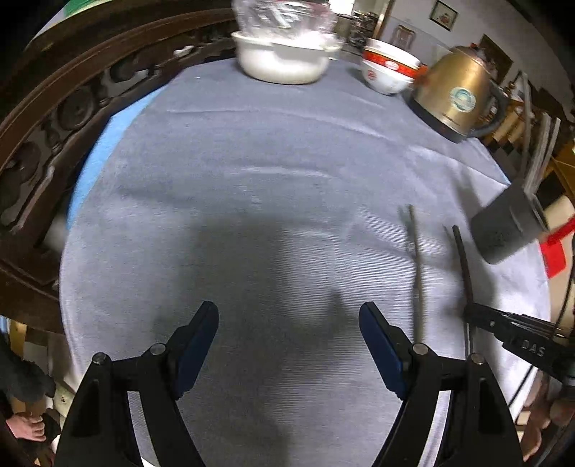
How do pixel (x=337, y=235) and pixel (x=185, y=414) compare, which is closer to the camera? -> pixel (x=185, y=414)
Which lies at a shorter distance from the camera: pixel (x=237, y=373) or pixel (x=351, y=65)? -> pixel (x=237, y=373)
Determine the distance from pixel (x=316, y=414) to pixel (x=351, y=65). (Unit: metres) -> 0.69 metres
Along the viewing direction, how far away is pixel (x=255, y=162)? (Unit: metres) -> 0.20 metres
So how far away from us is pixel (x=213, y=356) in this picture? (Unit: metres) -> 0.12 metres
